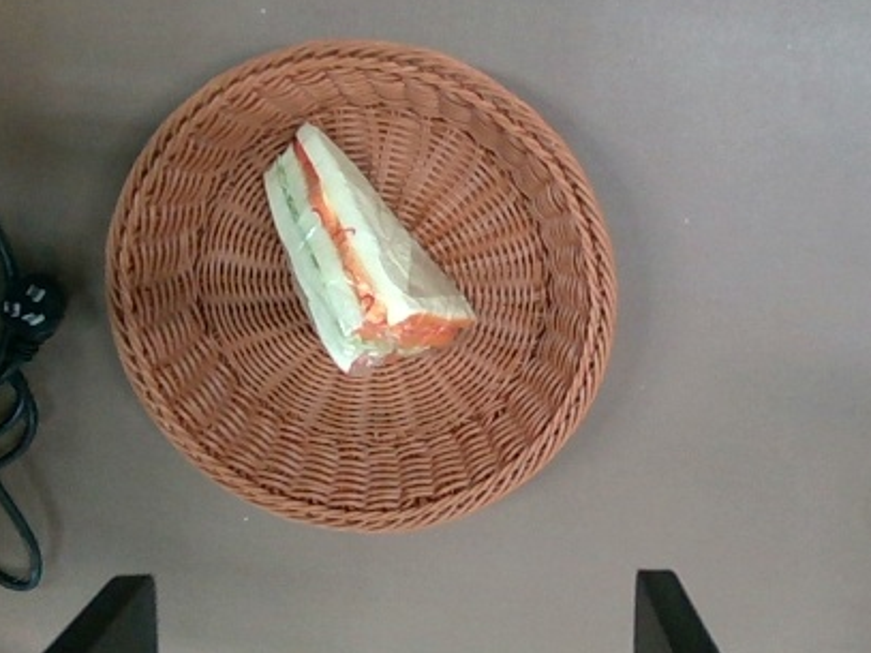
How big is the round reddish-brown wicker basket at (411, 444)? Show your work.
Physical size: about 29.2 cm
Edges: (108, 285), (615, 285)
Size in pixels = 615 - 108 = 507 px
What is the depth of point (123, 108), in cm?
50.8
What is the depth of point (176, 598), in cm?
58.0
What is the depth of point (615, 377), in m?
0.550
